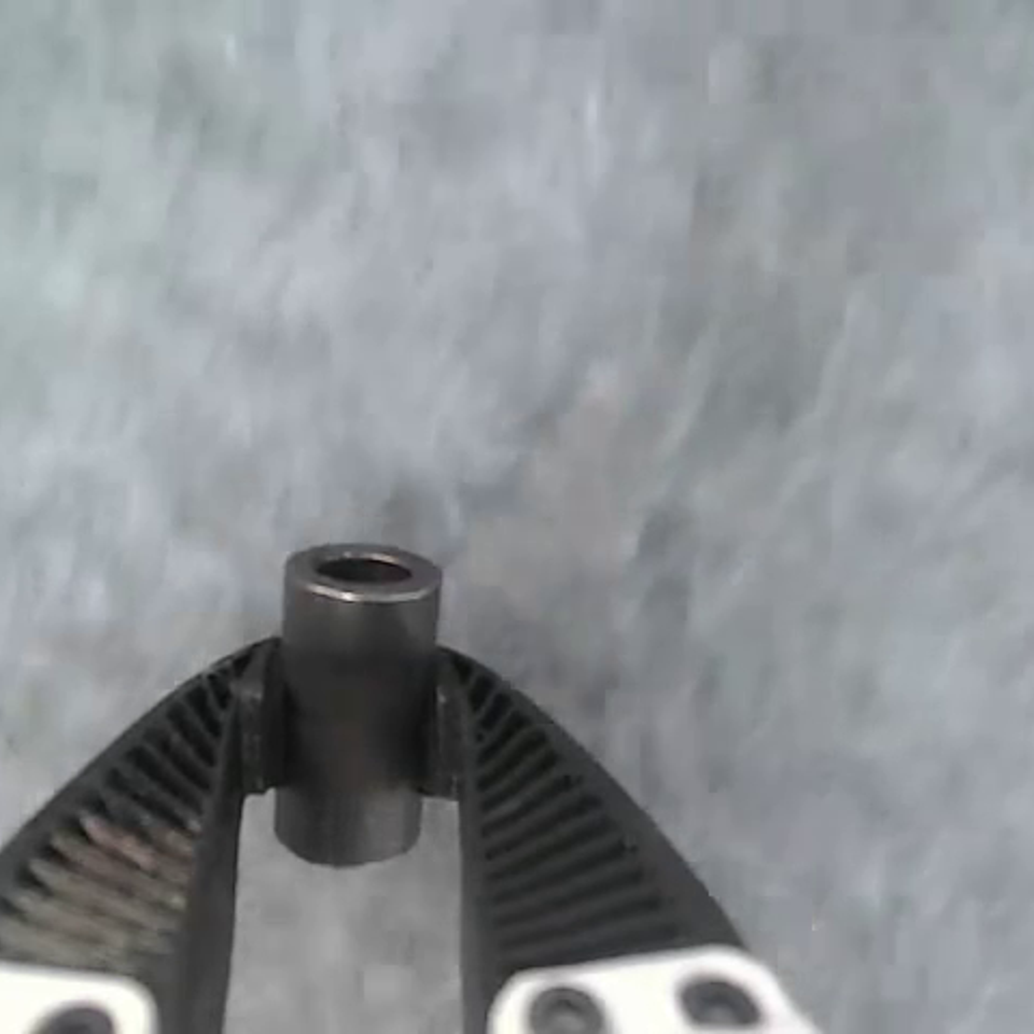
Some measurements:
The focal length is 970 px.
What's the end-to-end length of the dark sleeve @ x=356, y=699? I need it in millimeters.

38 millimeters

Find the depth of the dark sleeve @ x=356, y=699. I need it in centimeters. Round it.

11 centimeters

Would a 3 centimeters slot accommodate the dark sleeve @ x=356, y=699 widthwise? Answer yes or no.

Yes

